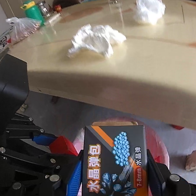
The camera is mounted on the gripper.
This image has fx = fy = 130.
Estimate, in the real 3D scene, the distance from the spot at (x=105, y=14) to the bin at (x=156, y=143). Answer: 43.7 centimetres.
Estimate, in the real 3D scene, the distance from the spot at (x=114, y=176) to the cream table at (x=159, y=76). Answer: 13.1 centimetres.
Estimate, in the real 3D scene, the distance from the spot at (x=87, y=43) to the spot at (x=91, y=6). Answer: 54.6 centimetres.
Estimate, in the real 3D scene, the distance from the spot at (x=42, y=63) to the spot at (x=193, y=76). Answer: 28.8 centimetres.
How far away does the spot at (x=105, y=14) sit from the point where this was shot? Answer: 40.1 centimetres.
Depth reading at the cream table at (x=159, y=76)? Answer: 15.7 centimetres.
Depth estimate for the bin at (x=156, y=143), please. Answer: 28.8 centimetres.
What's the distance to the spot at (x=193, y=76) from the camera position? Answer: 14.3 centimetres.
